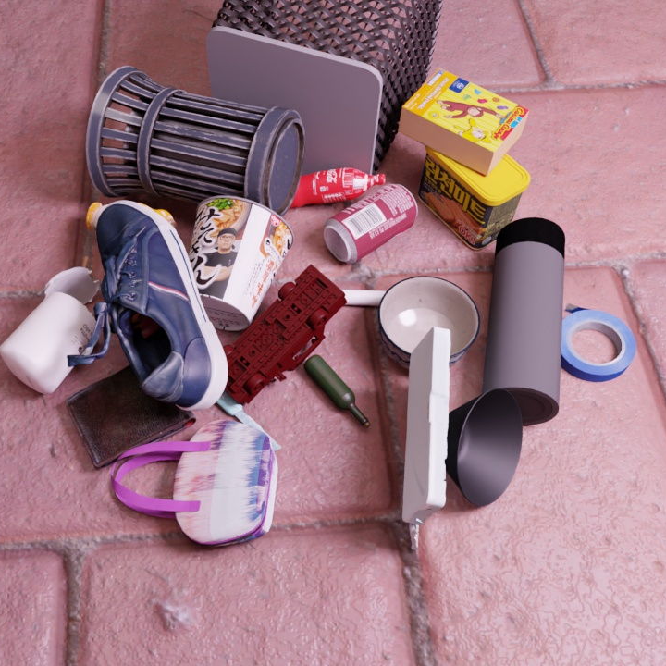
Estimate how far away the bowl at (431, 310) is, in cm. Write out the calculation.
Endpoints: (379, 322), (479, 322)
True size: about 11.7 cm
Apparent size = 479 - 379 = 100 px
Focal length: about 850 px
Distance = focal length * true size / apparent size = 850 * 11.7 / 100 = 99.5 cm
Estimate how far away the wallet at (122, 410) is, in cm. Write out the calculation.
Endpoints: (91, 461), (191, 414)
True size: about 12.3 cm
Apparent size = sqrt((191 - 91)^2 + (461 - 414)^2) = 110 px
Distance = focal length * true size / apparent size = 850 * 12.3 / 110 = 95.0 cm
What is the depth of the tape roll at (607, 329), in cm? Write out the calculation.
Endpoints: (598, 310), (598, 381)
True size: about 8.5 cm
Apparent size = 381 - 310 = 71 px
Distance = focal length * true size / apparent size = 850 * 8.5 / 71 = 101.8 cm
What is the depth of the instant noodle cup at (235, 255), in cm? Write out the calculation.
Endpoints: (236, 196), (236, 331)
True size: about 16.0 cm
Apparent size = 331 - 196 = 135 px
Distance = focal length * true size / apparent size = 850 * 16.0 / 135 = 100.7 cm
